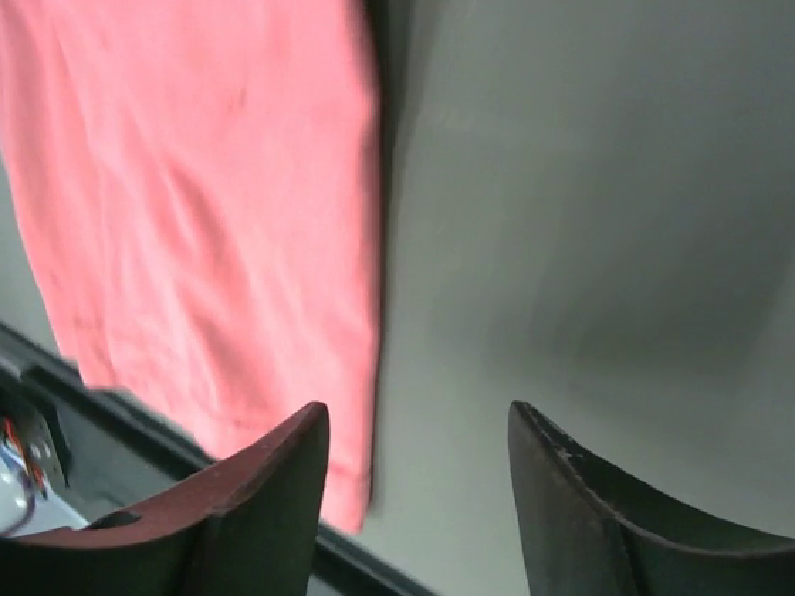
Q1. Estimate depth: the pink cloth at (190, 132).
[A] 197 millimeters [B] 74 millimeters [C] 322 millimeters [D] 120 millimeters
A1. A

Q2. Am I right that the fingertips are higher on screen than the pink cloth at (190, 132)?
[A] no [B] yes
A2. A

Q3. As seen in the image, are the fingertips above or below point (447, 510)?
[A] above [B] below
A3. A

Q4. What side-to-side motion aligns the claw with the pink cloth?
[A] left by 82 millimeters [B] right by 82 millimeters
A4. A

